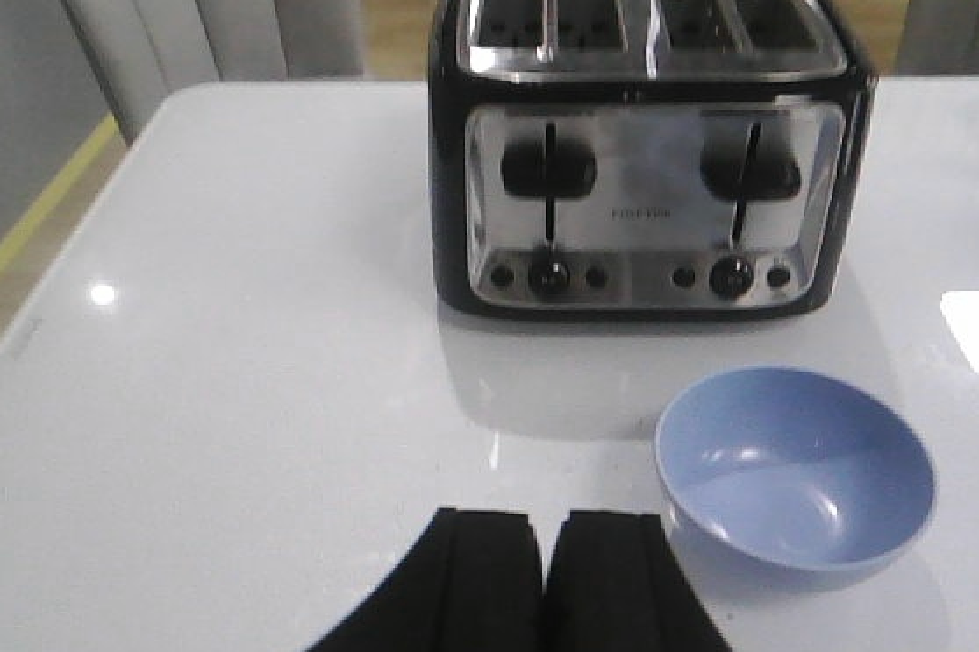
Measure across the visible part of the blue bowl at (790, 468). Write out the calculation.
Actual size: about 13.1 cm
Edges: (659, 426), (930, 511)
Size in pixels = sqrt((930 - 659)^2 + (511 - 426)^2) = 284 px
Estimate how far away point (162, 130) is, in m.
0.775
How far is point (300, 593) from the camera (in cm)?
42.6
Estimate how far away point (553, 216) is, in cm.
51.8
